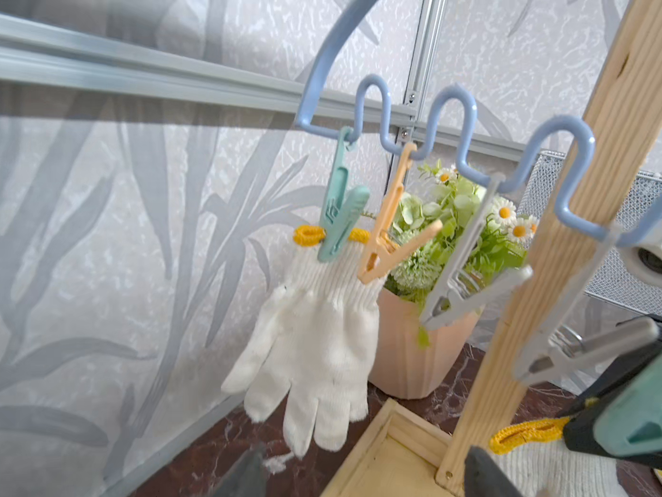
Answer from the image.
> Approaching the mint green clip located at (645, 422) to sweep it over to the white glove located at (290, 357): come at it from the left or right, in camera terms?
right
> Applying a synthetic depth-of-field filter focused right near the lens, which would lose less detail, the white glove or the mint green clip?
the mint green clip
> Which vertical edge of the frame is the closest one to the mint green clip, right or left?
right
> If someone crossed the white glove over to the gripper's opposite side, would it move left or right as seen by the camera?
right
